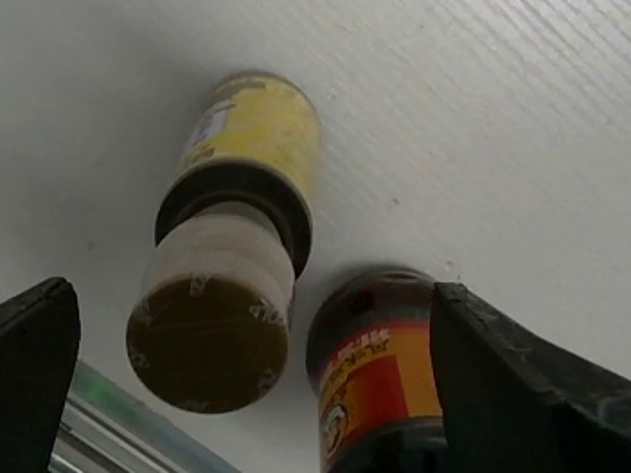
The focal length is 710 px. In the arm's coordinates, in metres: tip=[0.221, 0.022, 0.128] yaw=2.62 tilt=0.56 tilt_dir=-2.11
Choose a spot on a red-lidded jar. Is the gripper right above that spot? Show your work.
Red-lidded jar: at (376, 398)
Going straight down, the gripper lands at: (250, 296)
Gap right in the image ≈ 0.035 m
Gap up in the image ≈ -0.050 m
Image right, in the arm's axes = (cos(yaw), sin(yaw)) = (cos(2.62), sin(2.62)) = (-0.867, 0.498)
Image up, in the arm's axes = (-sin(yaw), cos(yaw)) = (-0.498, -0.867)
Move = gap right × image right + gap up × image up = 0.035 × (-0.867, 0.498) + (-0.050) × (-0.498, -0.867) = (-0.005, 0.061) m
New position = tip + move = (0.221, 0.022) + (-0.005, 0.061) = (0.216, 0.083) m
Distance to move = √((-0.005)² + 0.061²) = 0.061 m
Lined up (within 0.02 m)? 0.061 ≥ 0.02, so no
